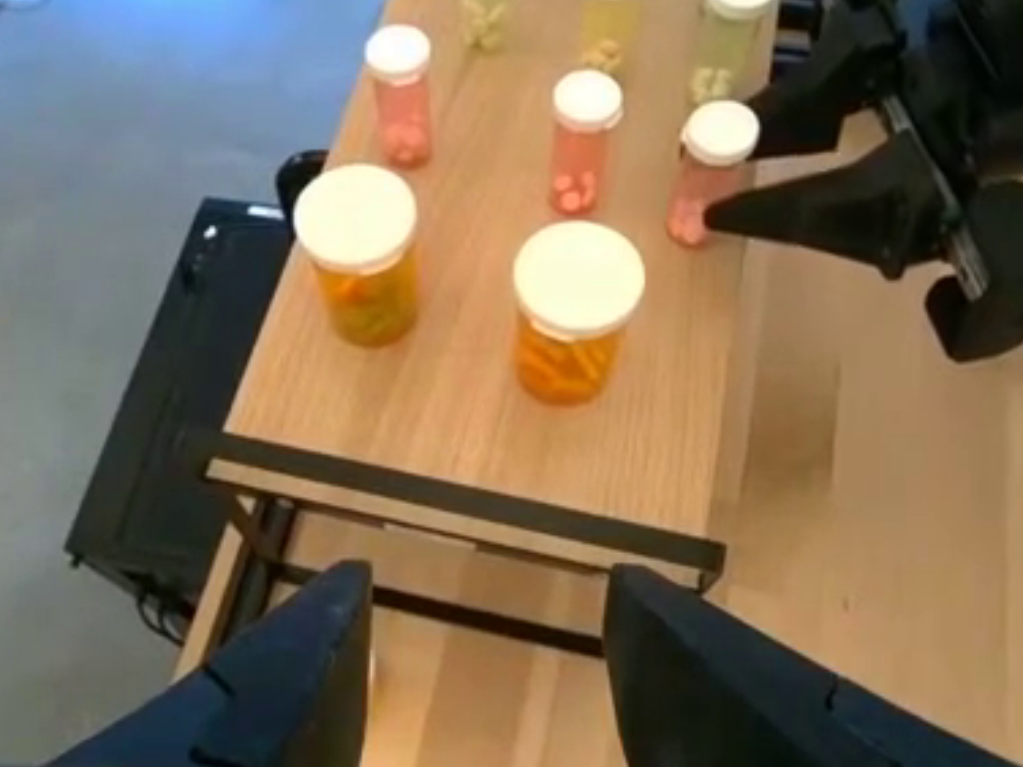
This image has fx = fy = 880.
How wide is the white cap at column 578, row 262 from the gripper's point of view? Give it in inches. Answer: about 1.8 inches
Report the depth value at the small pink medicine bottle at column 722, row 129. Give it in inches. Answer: about 13.8 inches
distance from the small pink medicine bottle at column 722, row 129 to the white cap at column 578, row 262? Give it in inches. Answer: about 3.5 inches
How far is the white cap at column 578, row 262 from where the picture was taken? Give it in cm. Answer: about 32.4 centimeters
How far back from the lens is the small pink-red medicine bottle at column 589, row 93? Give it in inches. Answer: about 14.3 inches
